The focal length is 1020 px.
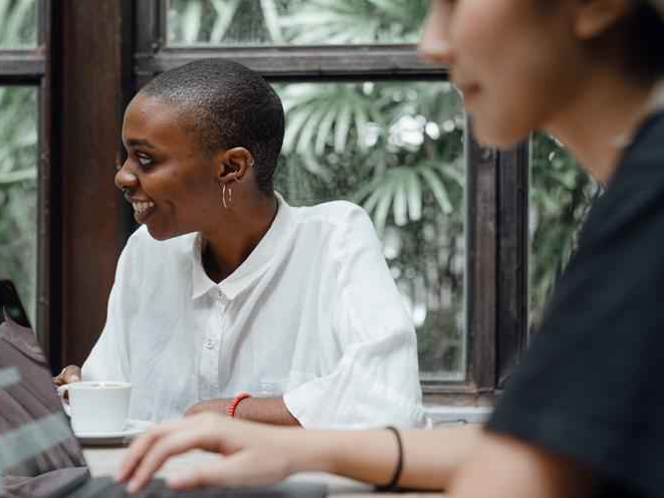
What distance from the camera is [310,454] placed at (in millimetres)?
821

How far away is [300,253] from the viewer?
1.70 metres

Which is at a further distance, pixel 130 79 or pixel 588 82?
pixel 130 79

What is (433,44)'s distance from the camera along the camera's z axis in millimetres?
684

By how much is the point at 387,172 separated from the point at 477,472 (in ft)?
5.62

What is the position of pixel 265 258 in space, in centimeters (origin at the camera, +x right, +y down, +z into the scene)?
(-11, 2, 169)

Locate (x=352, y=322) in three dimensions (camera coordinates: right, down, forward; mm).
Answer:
(31, 107, 1486)

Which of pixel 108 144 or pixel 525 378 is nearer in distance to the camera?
pixel 525 378

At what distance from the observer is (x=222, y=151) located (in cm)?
168

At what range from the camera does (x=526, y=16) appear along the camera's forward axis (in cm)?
61

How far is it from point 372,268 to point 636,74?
99 cm

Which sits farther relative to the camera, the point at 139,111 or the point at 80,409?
the point at 139,111

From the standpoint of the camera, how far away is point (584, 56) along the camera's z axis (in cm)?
61

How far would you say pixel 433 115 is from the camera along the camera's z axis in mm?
2220

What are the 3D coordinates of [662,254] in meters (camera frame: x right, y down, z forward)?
(0.16, 0.00, 0.49)

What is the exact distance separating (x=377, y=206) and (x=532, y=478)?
173 centimetres

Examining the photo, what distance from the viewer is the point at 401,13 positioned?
87.5 inches

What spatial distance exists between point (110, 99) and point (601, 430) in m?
1.87

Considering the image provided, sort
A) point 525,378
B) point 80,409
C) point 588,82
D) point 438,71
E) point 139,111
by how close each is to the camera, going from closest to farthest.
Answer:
point 525,378 → point 588,82 → point 80,409 → point 139,111 → point 438,71

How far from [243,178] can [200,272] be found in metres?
0.17

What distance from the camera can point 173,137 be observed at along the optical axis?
1.65 metres

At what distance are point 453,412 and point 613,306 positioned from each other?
169 centimetres

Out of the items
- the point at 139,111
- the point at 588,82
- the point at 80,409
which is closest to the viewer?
the point at 588,82
